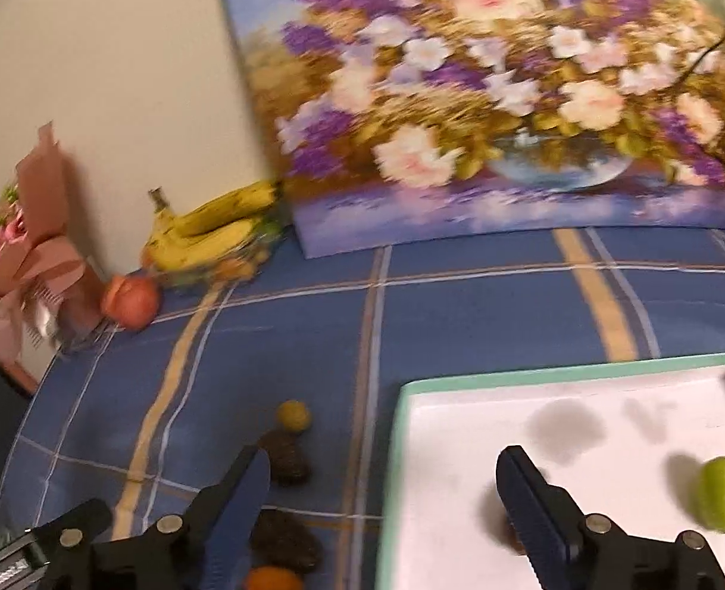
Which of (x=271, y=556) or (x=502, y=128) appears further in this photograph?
(x=502, y=128)

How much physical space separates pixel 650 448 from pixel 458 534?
14.6 cm

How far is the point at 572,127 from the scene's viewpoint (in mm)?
305

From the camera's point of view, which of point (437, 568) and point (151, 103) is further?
point (151, 103)

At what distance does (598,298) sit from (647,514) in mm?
188

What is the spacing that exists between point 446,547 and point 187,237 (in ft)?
1.564

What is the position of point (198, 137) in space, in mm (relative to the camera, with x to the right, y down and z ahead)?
(-223, -223, 434)

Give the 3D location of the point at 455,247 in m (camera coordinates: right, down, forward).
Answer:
(0.099, -0.053, 0.382)

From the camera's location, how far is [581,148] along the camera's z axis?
1.030 ft

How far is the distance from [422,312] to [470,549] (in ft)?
0.661

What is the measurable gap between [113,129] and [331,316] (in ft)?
1.518

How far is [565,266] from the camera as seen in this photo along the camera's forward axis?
317 millimetres

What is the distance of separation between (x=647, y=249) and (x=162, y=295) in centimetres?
63.2

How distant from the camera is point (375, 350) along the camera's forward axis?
0.305m

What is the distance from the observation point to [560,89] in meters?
0.289

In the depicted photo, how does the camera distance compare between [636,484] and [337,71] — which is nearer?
[636,484]

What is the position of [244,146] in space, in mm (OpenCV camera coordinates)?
(-157, -203, 446)

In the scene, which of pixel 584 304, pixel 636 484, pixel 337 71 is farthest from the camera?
pixel 337 71

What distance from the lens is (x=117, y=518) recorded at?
240 millimetres

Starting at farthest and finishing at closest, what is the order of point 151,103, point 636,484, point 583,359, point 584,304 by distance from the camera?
point 151,103 → point 584,304 → point 583,359 → point 636,484

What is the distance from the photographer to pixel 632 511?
15.0 centimetres

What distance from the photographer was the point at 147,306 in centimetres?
44.4

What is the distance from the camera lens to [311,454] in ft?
0.822
